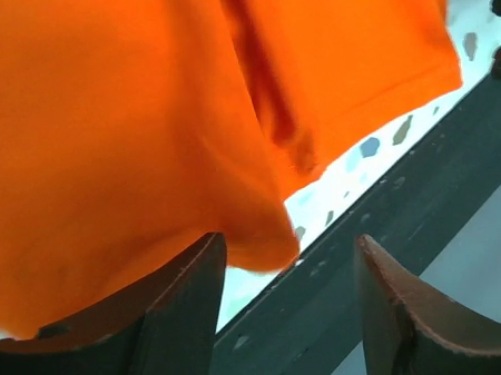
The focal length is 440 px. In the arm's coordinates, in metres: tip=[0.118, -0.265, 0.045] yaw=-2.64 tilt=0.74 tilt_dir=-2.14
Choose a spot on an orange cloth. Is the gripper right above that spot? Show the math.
Orange cloth: pixel (167, 60)
Spot straight below the gripper: (269, 225)
Offset right in the image ≈ -0.022 m
Offset up in the image ≈ 0.059 m
Image right, in the arm's axes = (cos(yaw), sin(yaw)) = (cos(-2.64), sin(-2.64)) = (-0.877, -0.481)
Image up, in the arm's axes = (-sin(yaw), cos(yaw)) = (0.481, -0.877)
Move = offset right × image right + offset up × image up = -0.022 × (-0.877, -0.481) + 0.059 × (0.481, -0.877) = (0.048, -0.041) m
Target = tip + move = (0.118, -0.265) + (0.048, -0.041) = (0.166, -0.306) m
Length of the move = √(0.048² + (-0.041)²) = 0.063 m
Lined up (within 0.02 m)? 0.063 ≥ 0.02, so no
